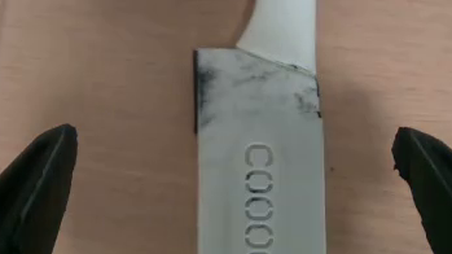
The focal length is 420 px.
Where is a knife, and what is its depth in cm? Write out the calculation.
Pixel: (262, 228)
Endpoints: (199, 145), (323, 144)
Size in pixels = sqrt((323 - 199)^2 + (145 - 144)^2) = 124 px
Actual size: about 4.1 cm
Distance from the camera = focal length * actual size / size in pixels = 420 * 4.1 / 124 = 13.9 cm
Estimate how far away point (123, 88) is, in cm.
15.4
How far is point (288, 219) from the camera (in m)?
0.134
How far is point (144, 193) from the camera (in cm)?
14.6
